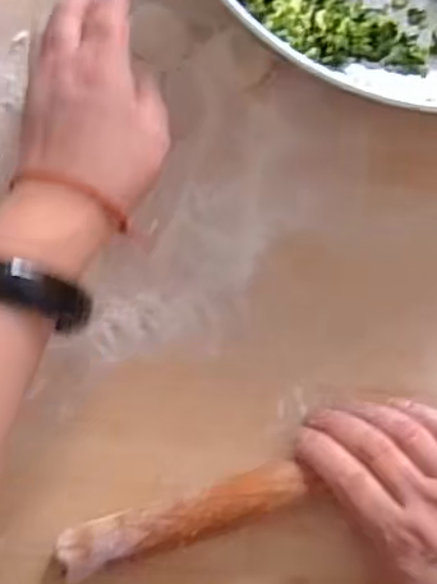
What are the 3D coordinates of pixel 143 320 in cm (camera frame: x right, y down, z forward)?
(-4.1, 1.5, 41.9)

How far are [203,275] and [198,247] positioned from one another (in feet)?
0.054

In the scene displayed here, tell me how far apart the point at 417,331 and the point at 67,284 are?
0.206 meters

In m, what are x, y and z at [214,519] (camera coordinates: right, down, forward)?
(-0.001, 0.115, 0.388)

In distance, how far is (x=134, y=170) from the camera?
337mm

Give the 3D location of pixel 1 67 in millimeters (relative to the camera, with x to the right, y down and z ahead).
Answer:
(-127, -134, 435)

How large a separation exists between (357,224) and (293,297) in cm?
5.6

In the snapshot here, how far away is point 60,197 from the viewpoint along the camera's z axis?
1.071ft

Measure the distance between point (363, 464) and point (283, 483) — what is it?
1.73 inches

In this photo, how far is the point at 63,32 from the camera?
0.359 m

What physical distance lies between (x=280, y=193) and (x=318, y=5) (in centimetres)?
11.4

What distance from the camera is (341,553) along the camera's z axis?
407 mm

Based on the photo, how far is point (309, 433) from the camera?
394 mm

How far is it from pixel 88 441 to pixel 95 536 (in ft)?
0.165

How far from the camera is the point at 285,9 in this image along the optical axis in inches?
15.93

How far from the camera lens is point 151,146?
0.349m

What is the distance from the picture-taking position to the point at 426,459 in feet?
1.229

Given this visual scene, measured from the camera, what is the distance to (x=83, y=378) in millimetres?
415
